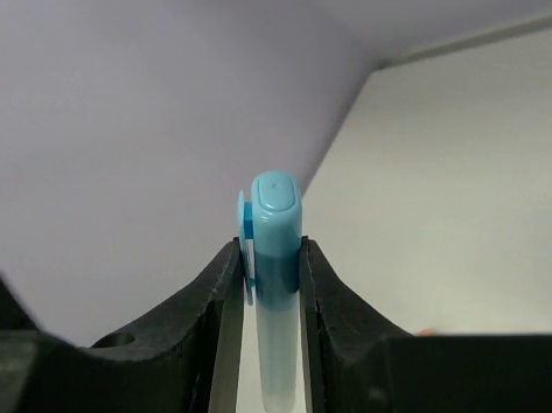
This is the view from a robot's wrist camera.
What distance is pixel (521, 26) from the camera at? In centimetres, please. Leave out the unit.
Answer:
57.7
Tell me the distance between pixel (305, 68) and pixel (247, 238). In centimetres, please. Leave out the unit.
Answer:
74.1
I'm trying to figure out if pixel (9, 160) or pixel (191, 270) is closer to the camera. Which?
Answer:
pixel (9, 160)
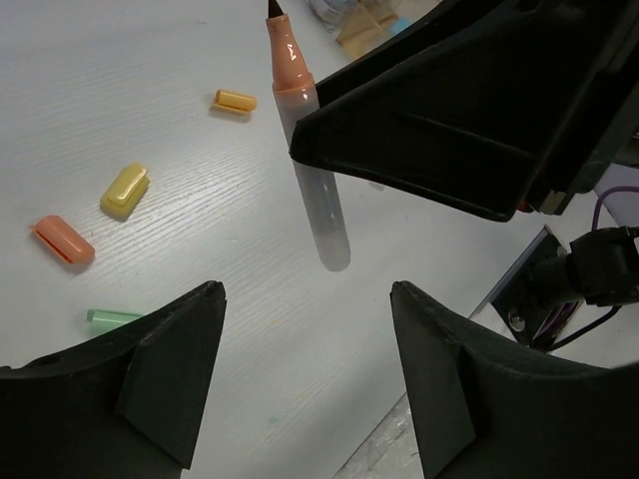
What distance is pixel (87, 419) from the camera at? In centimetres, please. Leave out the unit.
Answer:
6.5
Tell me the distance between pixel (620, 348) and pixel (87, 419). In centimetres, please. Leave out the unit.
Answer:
74.5
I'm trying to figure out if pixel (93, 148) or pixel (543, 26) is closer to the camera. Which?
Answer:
pixel (543, 26)
